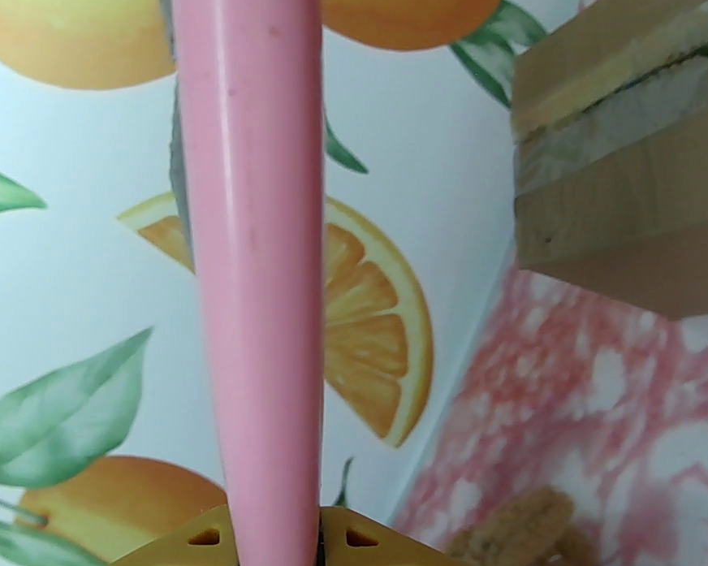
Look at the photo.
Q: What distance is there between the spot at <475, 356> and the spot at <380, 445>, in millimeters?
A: 143 millimeters.
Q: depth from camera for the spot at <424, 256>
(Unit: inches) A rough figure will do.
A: 21 inches.
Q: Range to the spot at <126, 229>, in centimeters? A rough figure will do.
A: 43 centimeters.
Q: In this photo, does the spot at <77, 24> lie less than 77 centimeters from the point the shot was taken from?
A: Yes.
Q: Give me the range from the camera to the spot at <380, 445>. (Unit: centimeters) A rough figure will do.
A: 58 centimeters.
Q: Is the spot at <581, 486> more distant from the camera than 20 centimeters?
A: Yes.
